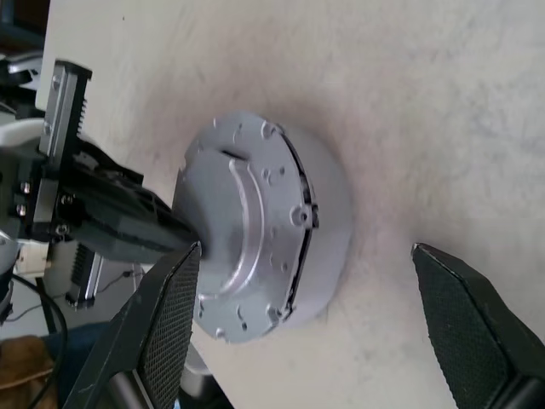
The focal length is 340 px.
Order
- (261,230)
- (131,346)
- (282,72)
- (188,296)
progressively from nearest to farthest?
1. (131,346)
2. (188,296)
3. (261,230)
4. (282,72)

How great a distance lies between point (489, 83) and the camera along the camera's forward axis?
0.318 ft

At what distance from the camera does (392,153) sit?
4.59 inches

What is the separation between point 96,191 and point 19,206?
0.103 ft

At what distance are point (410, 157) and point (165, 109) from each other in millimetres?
189

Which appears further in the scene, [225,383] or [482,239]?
[225,383]

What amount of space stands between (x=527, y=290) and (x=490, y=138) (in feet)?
0.142

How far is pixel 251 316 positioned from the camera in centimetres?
11.5

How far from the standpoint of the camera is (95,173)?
14.5 centimetres

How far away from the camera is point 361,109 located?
0.417 ft

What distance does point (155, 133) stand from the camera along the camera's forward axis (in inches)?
10.06

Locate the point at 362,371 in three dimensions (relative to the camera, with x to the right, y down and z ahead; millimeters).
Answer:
(35, 61, 121)

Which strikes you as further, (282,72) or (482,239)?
(282,72)

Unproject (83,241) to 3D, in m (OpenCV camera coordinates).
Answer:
(-0.076, 0.016, 0.138)

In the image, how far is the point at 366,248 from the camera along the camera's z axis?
0.122m

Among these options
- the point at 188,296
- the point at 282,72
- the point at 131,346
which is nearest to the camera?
the point at 131,346

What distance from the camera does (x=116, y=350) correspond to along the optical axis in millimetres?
61

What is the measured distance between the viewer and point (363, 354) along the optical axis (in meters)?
0.121

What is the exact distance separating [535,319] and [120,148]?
0.306 meters

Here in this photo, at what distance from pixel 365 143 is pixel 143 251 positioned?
9.1 centimetres

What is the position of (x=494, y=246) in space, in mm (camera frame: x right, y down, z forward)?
(65, 13, 94)
